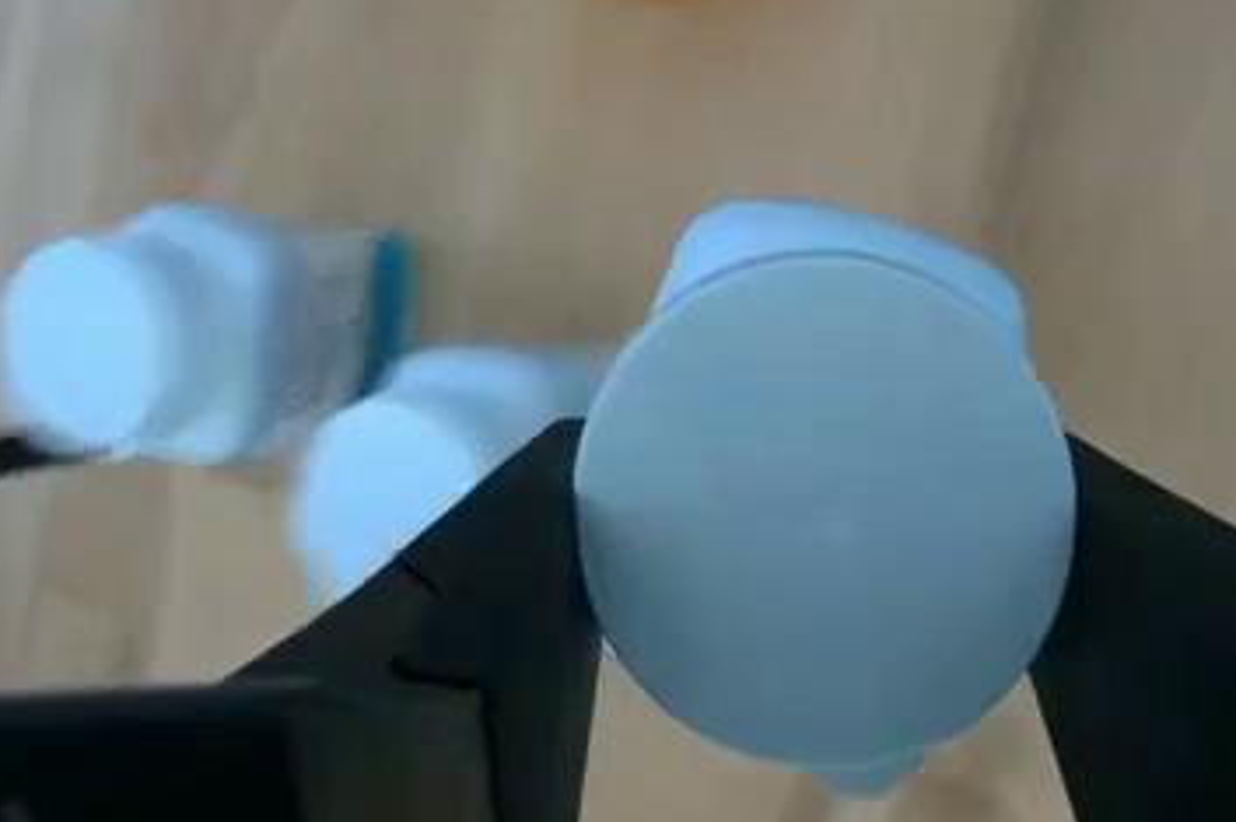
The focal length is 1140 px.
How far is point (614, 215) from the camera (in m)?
0.261
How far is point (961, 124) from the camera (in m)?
0.238
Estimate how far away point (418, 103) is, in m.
0.275
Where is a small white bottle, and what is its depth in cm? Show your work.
Position in the image: (204, 320)
Edge pixels: (190, 459), (210, 208)
Apparent size = sqrt((210 - 190)^2 + (459 - 208)^2) = 252 px
Physical size: about 5.0 cm
Depth = focal length * physical size / apparent size = 1140 * 5.0 / 252 = 22.6 cm
